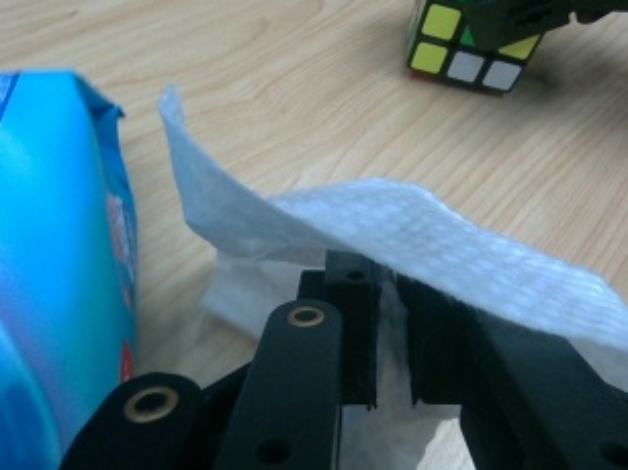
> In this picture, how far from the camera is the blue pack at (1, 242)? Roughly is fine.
I'd estimate 9 cm.
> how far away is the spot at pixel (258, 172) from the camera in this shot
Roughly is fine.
It's 18 cm away.
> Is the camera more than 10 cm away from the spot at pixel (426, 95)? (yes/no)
Yes
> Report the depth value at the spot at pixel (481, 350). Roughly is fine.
Depth: 6 cm.
